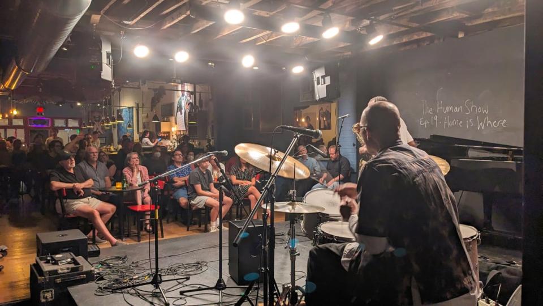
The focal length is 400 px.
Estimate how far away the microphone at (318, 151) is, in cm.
307.8
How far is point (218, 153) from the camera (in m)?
3.326
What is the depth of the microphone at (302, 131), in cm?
268.0
